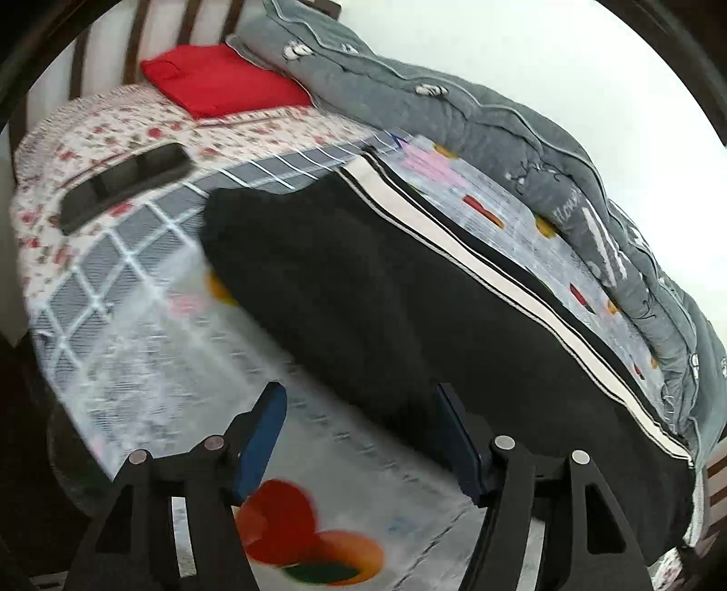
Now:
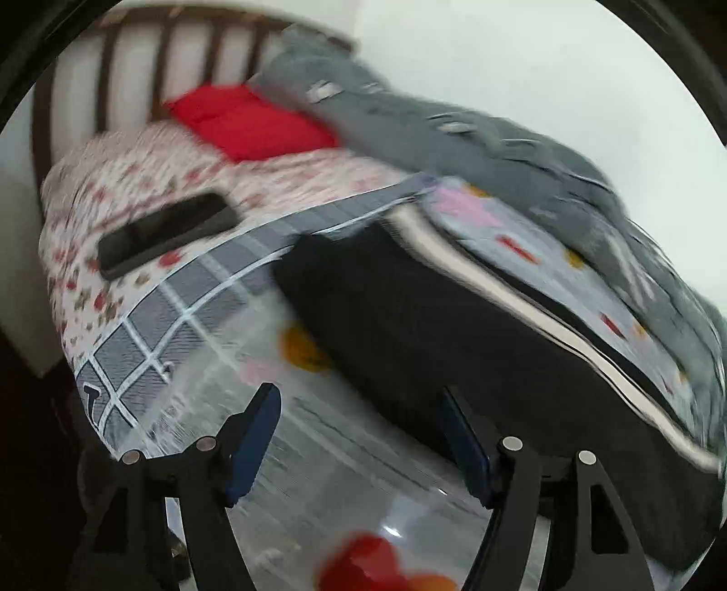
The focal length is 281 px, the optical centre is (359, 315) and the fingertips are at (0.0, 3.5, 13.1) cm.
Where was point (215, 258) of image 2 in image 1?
[160, 206]
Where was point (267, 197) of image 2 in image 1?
[222, 151]
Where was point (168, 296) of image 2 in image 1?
[115, 242]
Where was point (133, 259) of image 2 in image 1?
[89, 213]
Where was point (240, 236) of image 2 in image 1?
[185, 186]
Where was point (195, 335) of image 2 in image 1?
[134, 275]
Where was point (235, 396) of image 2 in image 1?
[163, 332]
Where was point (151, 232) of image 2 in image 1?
[108, 186]
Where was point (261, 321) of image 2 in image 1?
[193, 259]
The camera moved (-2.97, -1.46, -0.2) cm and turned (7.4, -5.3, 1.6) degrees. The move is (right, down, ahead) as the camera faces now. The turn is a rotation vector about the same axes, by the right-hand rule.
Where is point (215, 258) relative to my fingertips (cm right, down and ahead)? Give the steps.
In image 1: (160, 206)
Lens distortion: too large to triangulate
Estimated depth ≈ 19.4 cm
Right of the camera ≈ -11.1 cm
Down from the camera ≈ -4.4 cm
From the fingertips = (right, down, depth) - fingertips = (-11.1, -4.4, 19.4) - (0.0, 3.5, 13.1) = (-11.1, -7.9, 6.3) cm
Between the fingers? no
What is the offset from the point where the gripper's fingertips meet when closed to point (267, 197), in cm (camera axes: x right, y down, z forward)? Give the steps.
In image 1: (222, 151)
Lens distortion: too large to triangulate
Estimated depth ≈ 28.6 cm
Right of the camera ≈ -10.3 cm
Down from the camera ≈ -13.3 cm
From the fingertips = (right, down, depth) - fingertips = (-10.3, -13.3, 28.6) - (0.0, 3.5, 13.1) = (-10.3, -16.8, 15.5) cm
Between the fingers? no
